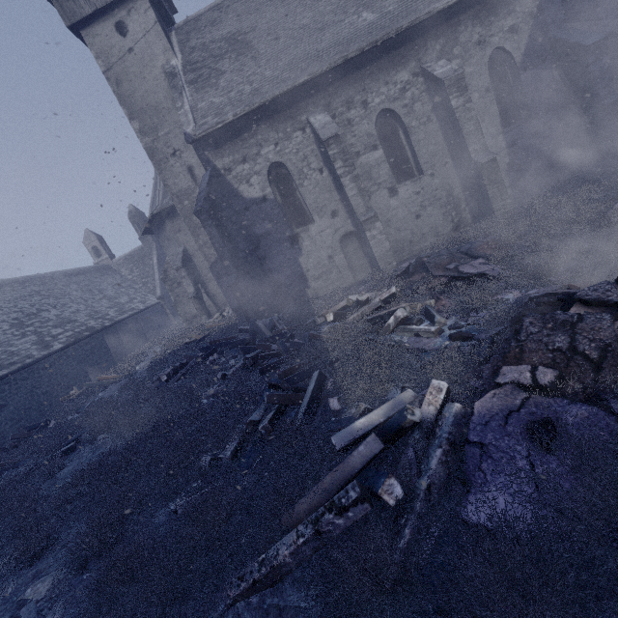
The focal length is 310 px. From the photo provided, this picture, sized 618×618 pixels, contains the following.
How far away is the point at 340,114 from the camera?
36.4ft

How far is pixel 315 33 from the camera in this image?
11.3 metres

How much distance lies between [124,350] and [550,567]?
24.5 m

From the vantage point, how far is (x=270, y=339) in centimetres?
830

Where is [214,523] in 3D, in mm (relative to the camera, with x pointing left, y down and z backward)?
(1022, 2333, -3355)

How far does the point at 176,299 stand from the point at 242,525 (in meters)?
20.0

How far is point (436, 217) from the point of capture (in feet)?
39.3

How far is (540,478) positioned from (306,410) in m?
2.91

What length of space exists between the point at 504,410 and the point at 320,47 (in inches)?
520

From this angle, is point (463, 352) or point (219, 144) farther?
point (219, 144)

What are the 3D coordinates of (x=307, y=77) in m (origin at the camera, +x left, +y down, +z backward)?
(0.05, -7.70, -10.29)

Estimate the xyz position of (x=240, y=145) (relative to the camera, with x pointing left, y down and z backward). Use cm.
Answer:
(248, -597, -1127)

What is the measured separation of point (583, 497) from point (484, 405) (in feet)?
3.17

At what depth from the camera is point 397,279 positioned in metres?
8.44

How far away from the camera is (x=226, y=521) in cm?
335

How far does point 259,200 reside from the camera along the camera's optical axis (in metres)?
11.7

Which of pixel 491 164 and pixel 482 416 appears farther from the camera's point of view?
pixel 491 164

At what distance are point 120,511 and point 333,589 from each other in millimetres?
3607

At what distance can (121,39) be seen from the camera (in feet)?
41.3

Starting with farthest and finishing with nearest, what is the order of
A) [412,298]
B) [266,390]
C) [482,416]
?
[412,298], [266,390], [482,416]

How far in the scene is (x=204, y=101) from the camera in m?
11.6

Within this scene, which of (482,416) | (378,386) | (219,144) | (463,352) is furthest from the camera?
(219,144)
